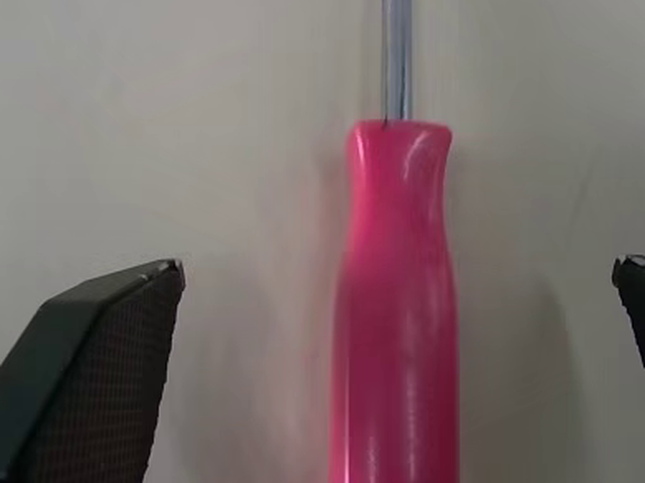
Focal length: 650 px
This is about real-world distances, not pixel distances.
The Euclidean distance from point (584, 450) to point (520, 252) measures 3.7 centimetres.
Measured from the camera, point (311, 396) is 11.6 centimetres away.
Comparing how far point (520, 252) and point (406, 384) are from the camera, the farther is point (520, 252).
